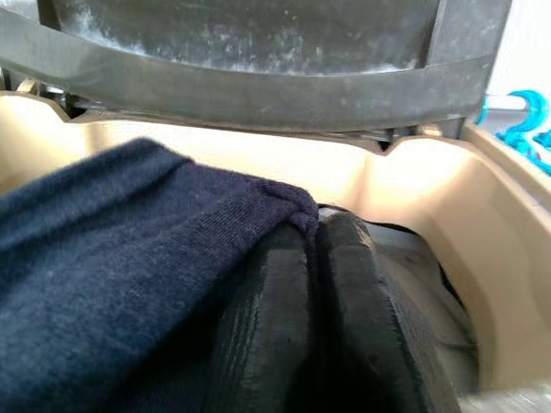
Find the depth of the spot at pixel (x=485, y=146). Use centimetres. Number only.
34.1
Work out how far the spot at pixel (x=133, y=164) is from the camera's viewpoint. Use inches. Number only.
3.6
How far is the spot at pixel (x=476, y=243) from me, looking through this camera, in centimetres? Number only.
32.1
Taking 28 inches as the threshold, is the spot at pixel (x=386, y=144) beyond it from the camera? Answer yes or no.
No.
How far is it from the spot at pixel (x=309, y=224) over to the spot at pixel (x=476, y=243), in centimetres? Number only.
29.4
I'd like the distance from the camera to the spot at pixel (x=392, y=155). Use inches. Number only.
14.3
